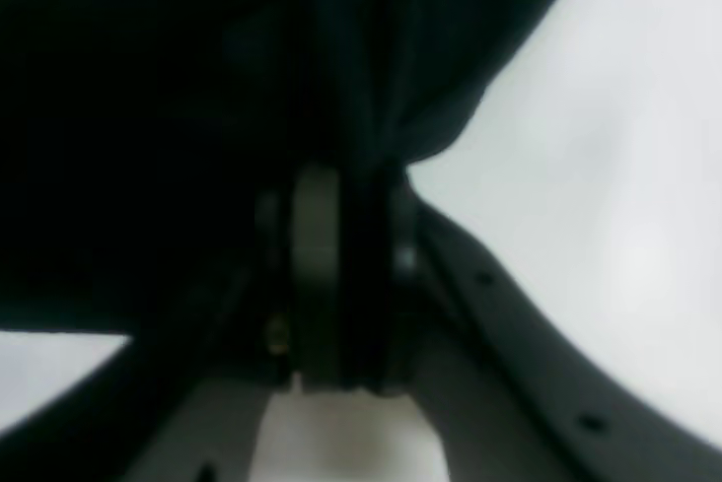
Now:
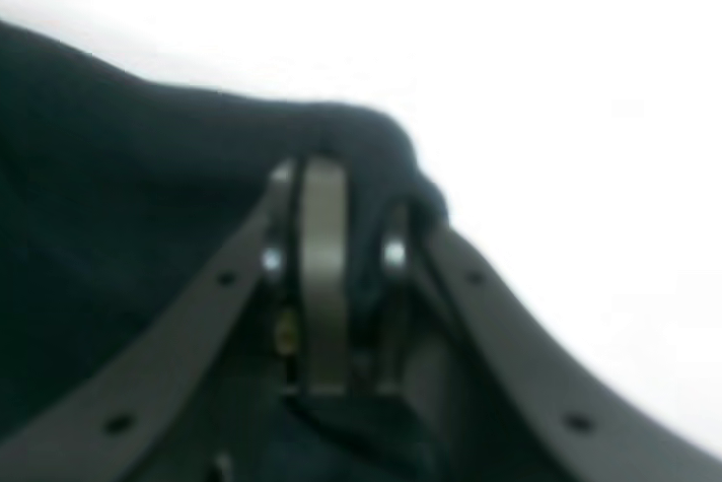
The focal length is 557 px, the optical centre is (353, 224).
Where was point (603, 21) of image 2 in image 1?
out of view
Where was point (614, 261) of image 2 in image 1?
out of view
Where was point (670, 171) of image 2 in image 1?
out of view
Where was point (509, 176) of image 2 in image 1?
out of view
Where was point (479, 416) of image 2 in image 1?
on the gripper
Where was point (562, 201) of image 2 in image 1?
out of view
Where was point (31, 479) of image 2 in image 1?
on the gripper
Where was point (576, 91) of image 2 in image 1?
out of view
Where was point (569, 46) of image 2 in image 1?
out of view
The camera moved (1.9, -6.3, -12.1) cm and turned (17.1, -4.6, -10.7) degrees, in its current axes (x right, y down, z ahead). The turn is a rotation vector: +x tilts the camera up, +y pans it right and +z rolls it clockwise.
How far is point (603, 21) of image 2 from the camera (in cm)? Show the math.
In image 1: out of view, so can't triangulate
Depth by eye: about 31.1 cm
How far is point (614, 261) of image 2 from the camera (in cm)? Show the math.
In image 1: out of view, so can't triangulate
Depth by eye: about 27.2 cm
